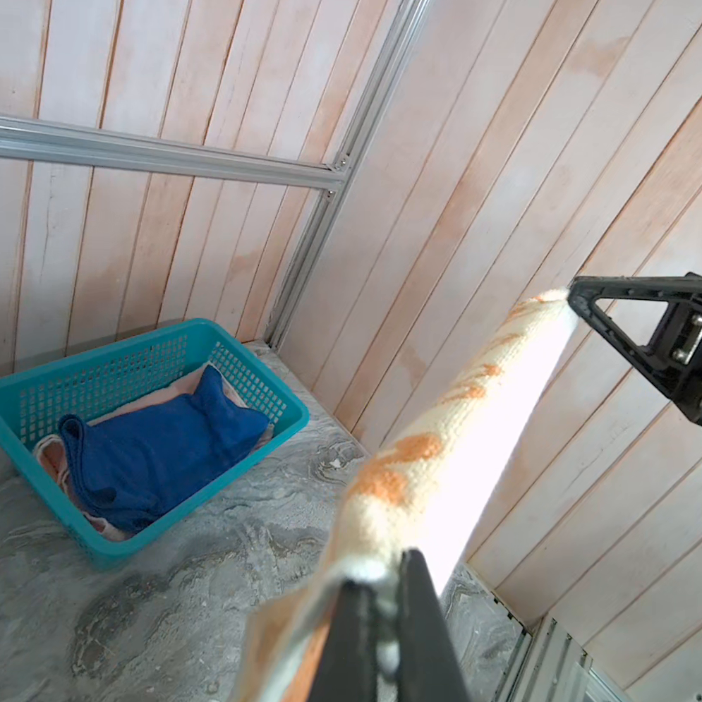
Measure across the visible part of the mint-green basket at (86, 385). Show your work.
True size ≈ 35.2 cm
Edge pixels: (35, 489), (236, 340)
Size in the image = √((236 - 35)² + (489 - 340)²) = 250 px
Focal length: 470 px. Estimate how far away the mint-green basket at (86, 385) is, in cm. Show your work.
Depth = focal length · true size / size in the image = 470 · 35.2 / 250 = 66.2 cm
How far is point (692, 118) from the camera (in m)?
0.632
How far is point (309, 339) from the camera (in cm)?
103.5
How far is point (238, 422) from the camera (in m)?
0.724
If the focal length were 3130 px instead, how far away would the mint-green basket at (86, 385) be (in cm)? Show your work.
Depth = focal length · true size / size in the image = 3130 · 35.2 / 250 = 440.7 cm
